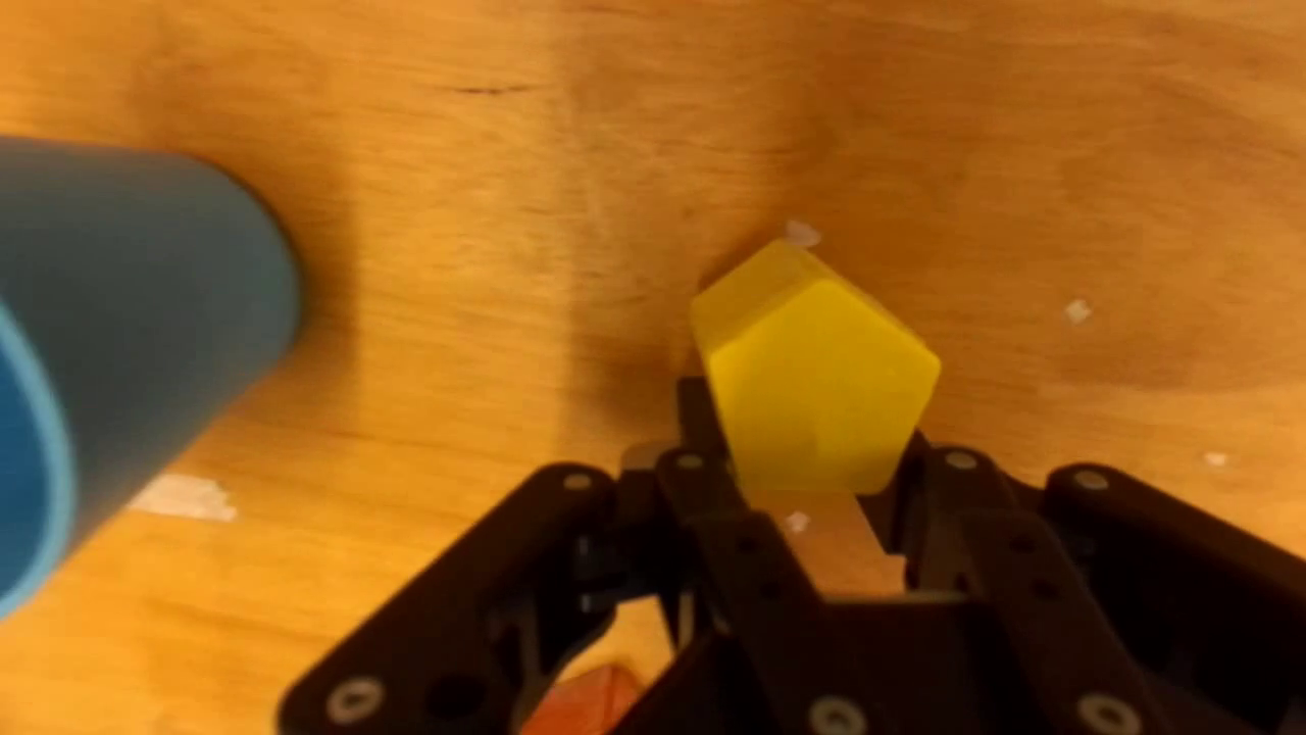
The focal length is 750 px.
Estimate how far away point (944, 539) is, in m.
0.110
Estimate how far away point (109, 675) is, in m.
0.235
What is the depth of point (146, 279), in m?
0.128
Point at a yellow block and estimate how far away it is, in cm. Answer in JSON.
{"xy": [822, 374], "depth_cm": 13.2}
